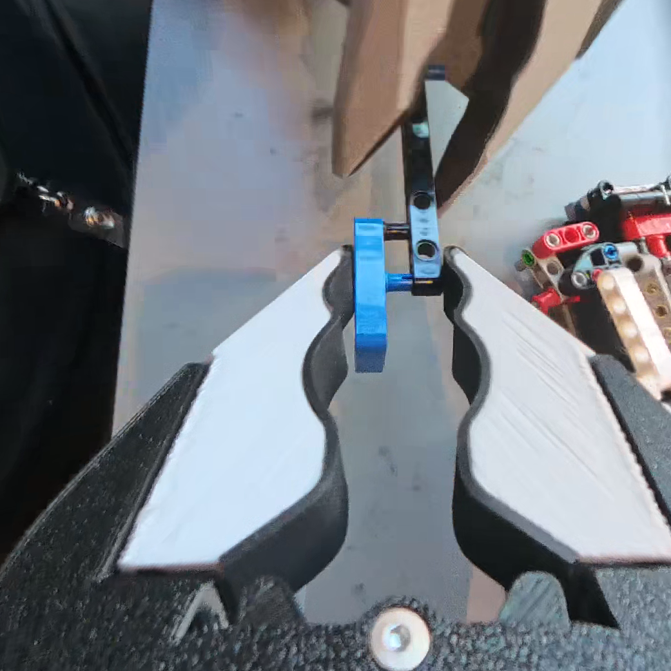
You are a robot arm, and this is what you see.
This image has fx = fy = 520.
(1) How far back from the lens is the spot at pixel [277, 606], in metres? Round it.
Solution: 0.06 metres
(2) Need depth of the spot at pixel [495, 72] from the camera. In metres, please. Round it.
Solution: 0.15 metres
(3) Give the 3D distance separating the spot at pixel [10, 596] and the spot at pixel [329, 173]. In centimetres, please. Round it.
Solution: 16 centimetres
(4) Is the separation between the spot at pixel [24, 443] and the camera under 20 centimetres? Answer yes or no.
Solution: yes
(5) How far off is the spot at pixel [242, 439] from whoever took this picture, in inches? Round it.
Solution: 3 inches
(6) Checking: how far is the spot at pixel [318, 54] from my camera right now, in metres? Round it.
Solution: 0.20 metres
